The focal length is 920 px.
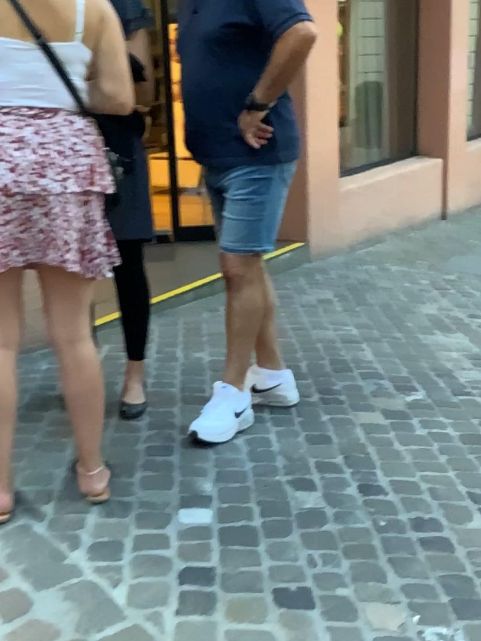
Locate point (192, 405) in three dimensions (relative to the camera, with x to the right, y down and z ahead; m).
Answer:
(-0.17, 0.30, 3.23)

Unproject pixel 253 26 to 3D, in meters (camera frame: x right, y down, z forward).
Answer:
(0.04, -0.89, 2.75)

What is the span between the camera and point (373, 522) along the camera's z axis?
2411mm

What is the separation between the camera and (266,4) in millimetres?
2712

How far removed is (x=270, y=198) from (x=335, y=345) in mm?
1244

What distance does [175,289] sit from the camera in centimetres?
484

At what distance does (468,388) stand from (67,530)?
1.81 metres

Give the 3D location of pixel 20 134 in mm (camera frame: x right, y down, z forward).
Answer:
(-519, -439, 2155)

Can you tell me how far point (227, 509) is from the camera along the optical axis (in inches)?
96.9

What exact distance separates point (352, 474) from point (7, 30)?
1.54 metres

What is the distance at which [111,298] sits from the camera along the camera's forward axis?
3071 mm

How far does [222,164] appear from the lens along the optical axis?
2.84 meters

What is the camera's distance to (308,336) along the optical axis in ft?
13.5

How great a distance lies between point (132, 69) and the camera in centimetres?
289

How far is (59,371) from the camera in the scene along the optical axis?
232 centimetres
